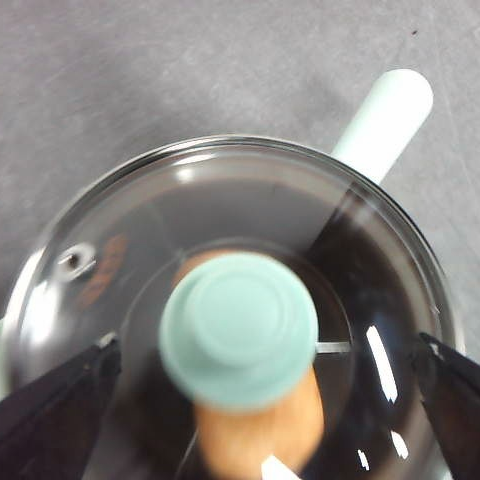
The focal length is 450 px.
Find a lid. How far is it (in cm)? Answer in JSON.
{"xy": [104, 269], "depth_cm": 18.2}
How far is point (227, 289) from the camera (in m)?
0.124
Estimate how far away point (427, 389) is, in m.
0.110
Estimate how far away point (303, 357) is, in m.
0.137
